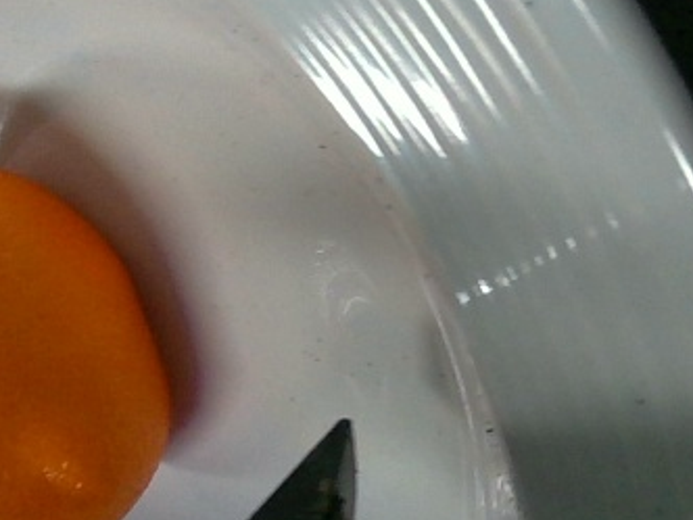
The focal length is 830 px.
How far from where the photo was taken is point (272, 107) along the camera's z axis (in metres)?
0.109

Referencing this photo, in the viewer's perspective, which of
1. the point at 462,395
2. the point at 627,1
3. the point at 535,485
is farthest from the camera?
the point at 462,395

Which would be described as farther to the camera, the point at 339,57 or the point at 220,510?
the point at 220,510

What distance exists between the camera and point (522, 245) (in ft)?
0.208

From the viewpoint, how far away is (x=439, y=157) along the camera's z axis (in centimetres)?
6.6

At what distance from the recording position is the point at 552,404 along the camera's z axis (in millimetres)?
68

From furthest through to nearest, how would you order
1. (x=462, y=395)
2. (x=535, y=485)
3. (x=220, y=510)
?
(x=220, y=510) → (x=462, y=395) → (x=535, y=485)

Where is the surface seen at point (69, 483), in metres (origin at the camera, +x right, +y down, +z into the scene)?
(-0.039, 0.032, 0.123)

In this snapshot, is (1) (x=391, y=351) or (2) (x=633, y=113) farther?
(1) (x=391, y=351)

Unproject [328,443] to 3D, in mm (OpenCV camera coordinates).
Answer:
(-2, 21, 94)

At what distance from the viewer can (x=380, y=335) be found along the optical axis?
11.6cm

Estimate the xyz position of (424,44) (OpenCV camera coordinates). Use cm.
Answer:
(0.6, -1.6, 6.2)

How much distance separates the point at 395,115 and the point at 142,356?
0.271ft

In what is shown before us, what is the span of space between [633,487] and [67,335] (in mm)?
86

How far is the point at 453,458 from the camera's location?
4.56 inches

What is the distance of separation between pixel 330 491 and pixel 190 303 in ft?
0.193

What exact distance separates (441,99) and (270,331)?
0.072 meters

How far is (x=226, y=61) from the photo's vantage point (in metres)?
0.110

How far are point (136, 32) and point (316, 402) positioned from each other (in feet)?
0.194

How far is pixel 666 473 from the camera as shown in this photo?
6.3 cm

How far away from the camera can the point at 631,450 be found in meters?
0.064

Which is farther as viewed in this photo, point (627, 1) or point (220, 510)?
point (220, 510)

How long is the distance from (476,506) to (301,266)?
0.137ft
